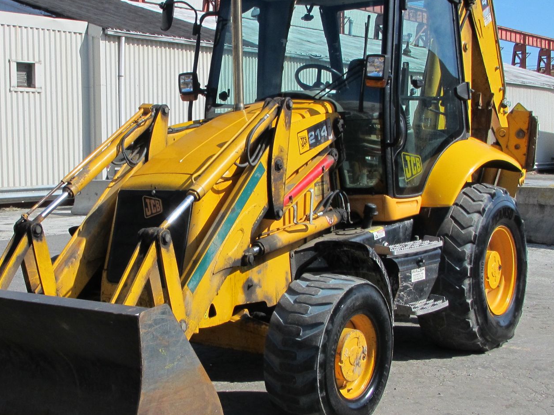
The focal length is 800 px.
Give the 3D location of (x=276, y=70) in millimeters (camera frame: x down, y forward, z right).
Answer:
(-1020, 6000, -3)

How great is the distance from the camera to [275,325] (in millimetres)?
4386

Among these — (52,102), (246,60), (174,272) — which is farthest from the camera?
(52,102)

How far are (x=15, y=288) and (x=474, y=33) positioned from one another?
5.08 m

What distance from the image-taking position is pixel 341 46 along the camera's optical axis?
5898mm

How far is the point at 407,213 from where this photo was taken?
5.83 metres

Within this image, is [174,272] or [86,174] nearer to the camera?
[174,272]

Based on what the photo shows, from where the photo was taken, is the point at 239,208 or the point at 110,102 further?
the point at 110,102

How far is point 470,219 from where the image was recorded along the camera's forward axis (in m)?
6.09

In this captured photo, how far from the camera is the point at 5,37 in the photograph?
1606cm

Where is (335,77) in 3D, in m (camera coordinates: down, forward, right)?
(-0.93, 5.80, 0.42)

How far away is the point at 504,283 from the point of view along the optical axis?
22.2 ft

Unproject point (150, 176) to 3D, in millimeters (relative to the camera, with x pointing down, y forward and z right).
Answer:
(-185, 4755, -754)

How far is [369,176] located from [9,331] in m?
2.81

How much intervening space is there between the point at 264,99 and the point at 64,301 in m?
2.72

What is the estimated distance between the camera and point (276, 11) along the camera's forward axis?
19.9 ft

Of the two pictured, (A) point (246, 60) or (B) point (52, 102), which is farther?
(B) point (52, 102)

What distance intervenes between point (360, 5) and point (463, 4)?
1.25m

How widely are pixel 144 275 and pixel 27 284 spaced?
982 mm

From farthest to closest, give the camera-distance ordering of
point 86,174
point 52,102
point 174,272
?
point 52,102, point 86,174, point 174,272

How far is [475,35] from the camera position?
6.90 m

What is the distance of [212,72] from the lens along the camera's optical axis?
6.30m

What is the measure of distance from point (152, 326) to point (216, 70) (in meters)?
3.29
